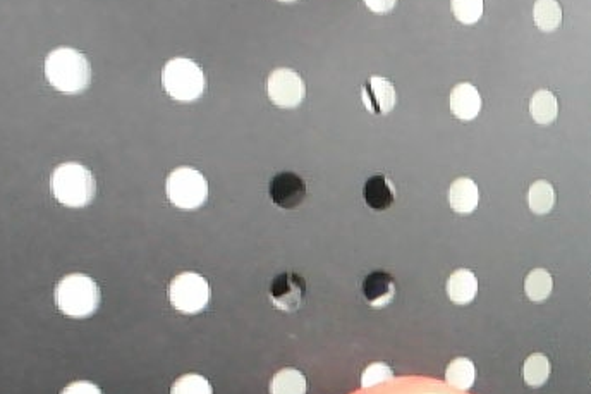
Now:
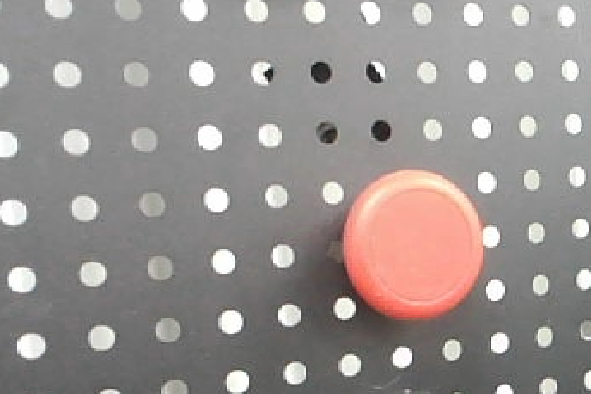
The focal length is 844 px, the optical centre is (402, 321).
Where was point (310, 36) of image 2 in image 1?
[274, 131]
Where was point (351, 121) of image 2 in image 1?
[329, 269]
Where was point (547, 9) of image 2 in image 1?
out of view
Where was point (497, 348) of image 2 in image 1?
out of view
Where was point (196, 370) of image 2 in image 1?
out of view
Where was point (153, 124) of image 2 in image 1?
out of view
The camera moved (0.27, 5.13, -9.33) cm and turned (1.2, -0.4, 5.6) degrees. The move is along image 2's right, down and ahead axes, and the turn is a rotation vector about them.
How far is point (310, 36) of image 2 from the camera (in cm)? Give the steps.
In image 1: (274, 131)
Lens distortion: small
Corrected for the turn = (274, 131) rotated by (-1.2, 0.4, -5.6) degrees = (264, 163)
Shift in y = 163 - 36 = 127 px
Pixels from centre = 163 - 321 = -158 px
Depth = (focal length * move down - pixels from centre * move ahead) / shift = (844 * 5.13 - (-158) * (-9.33)) / 127 = (4329.72 - 1474.14) / 127 = 2855.58 / 127 = 22.5 cm
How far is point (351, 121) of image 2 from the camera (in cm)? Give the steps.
In image 1: (329, 269)
Lens distortion: small
Corrected for the turn = (329, 269) rotated by (-1.2, 0.4, -5.6) degrees = (331, 294)
Shift in y = 294 - 121 = 173 px
Pixels from centre = 294 - 321 = -27 px
Depth = (focal length * move down - pixels from centre * move ahead) / shift = (844 * 5.13 - (-27) * (-9.33)) / 173 = (4329.72 - 251.91) / 173 = 4077.81 / 173 = 23.6 cm
